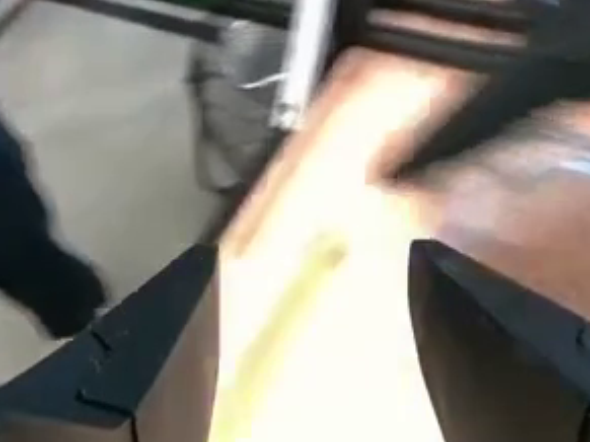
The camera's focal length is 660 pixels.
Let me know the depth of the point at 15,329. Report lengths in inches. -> 60.7 inches from the camera.
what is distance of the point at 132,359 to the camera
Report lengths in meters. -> Maybe 0.068 meters.
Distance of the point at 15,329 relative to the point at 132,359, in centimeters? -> Around 162.6 centimeters, point to point.
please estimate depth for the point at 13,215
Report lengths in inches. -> Approximately 38.8 inches.
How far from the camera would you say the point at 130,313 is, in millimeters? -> Roughly 79 millimeters.
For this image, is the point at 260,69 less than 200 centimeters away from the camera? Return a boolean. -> True
